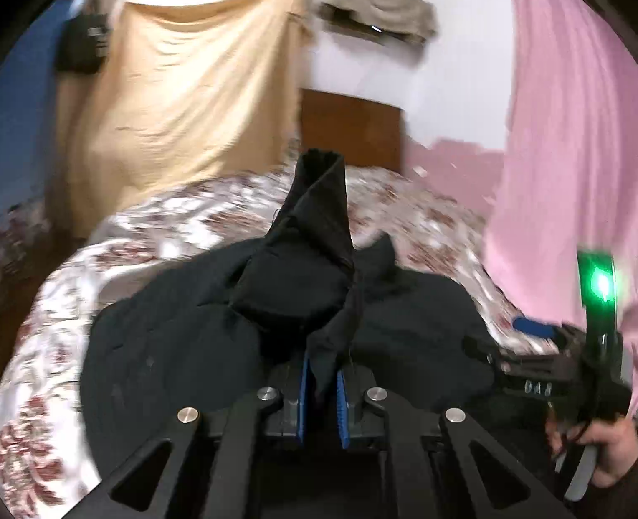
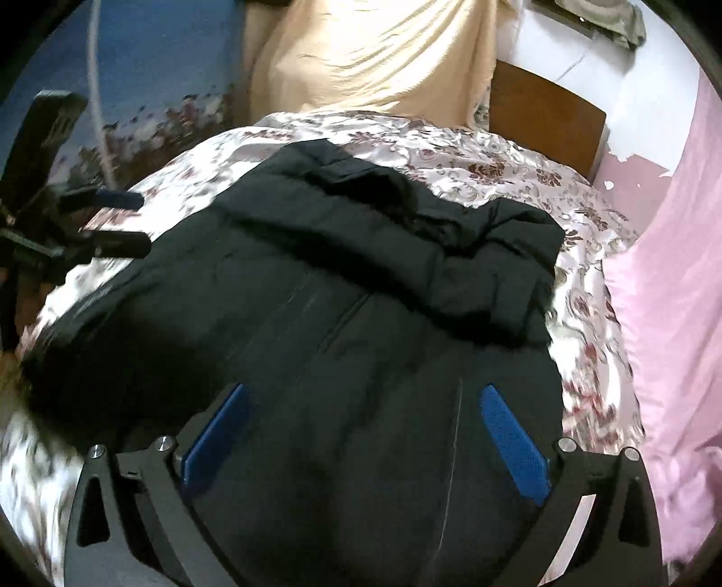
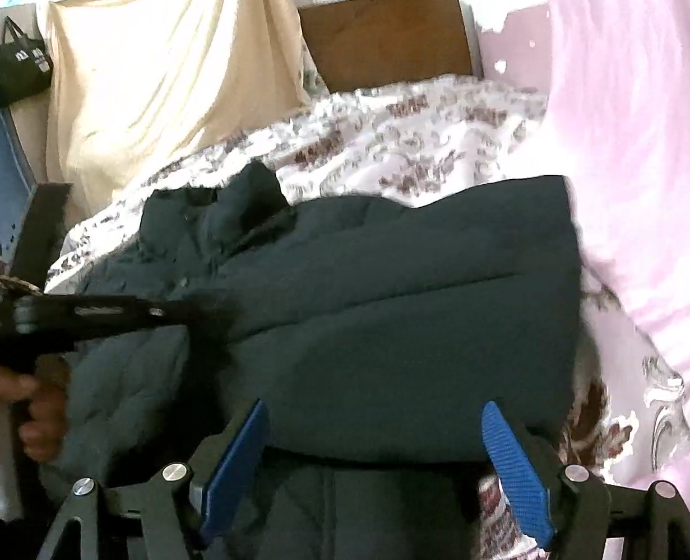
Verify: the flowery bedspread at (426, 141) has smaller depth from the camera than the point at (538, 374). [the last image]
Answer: No.
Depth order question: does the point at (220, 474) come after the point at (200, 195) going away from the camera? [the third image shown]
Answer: No.
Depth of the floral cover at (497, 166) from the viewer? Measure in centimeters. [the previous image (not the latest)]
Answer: 70.1 cm.
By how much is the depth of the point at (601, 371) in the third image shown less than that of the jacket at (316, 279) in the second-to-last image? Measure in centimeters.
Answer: 9.8 cm.
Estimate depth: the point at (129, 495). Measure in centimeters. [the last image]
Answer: 6.2 cm.
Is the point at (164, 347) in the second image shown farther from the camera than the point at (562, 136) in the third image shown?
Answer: No.
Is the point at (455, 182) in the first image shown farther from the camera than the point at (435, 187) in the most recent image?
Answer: Yes.
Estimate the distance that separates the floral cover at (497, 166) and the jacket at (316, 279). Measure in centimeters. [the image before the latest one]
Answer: 73.6 cm.
